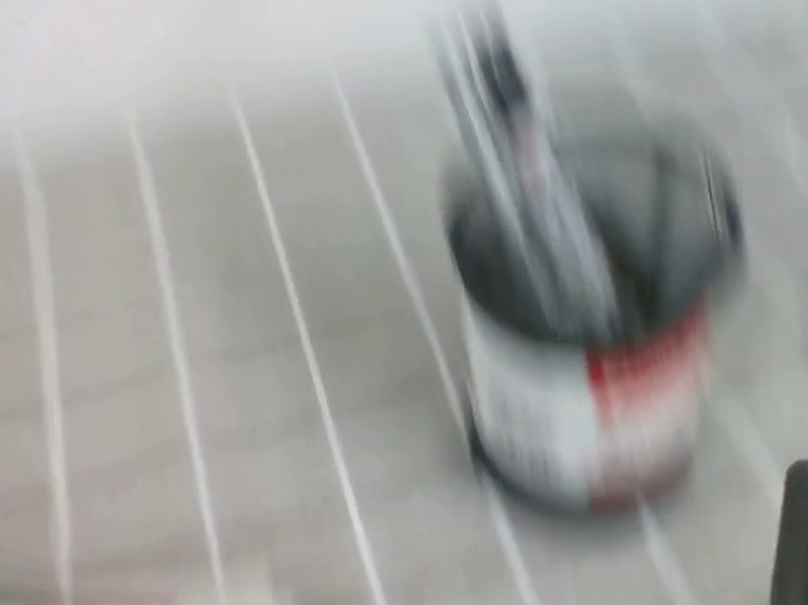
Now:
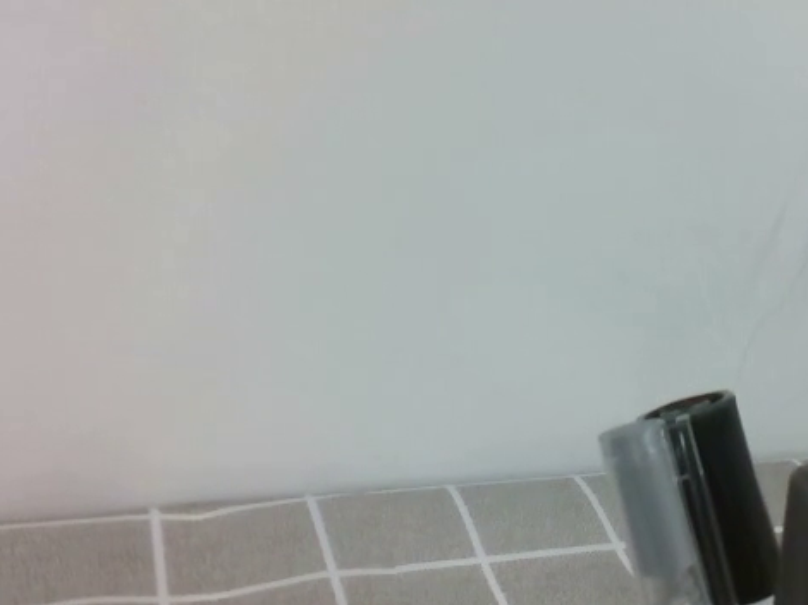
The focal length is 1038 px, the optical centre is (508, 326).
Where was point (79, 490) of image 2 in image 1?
[202, 143]
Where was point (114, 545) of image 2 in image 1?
[232, 176]
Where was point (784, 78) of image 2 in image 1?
out of view
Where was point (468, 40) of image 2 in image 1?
out of view
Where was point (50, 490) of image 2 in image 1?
[184, 144]
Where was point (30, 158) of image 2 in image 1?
out of view
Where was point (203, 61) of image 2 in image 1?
out of view
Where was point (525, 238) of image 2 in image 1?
out of view
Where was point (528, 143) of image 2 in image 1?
out of view
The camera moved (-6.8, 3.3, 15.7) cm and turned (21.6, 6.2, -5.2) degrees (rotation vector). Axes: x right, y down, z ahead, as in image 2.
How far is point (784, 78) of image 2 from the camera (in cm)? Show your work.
Same point in image 1: out of view, so can't triangulate
Depth: about 34.3 cm
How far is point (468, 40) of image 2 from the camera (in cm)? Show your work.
Same point in image 1: out of view, so can't triangulate
Depth: about 30.3 cm
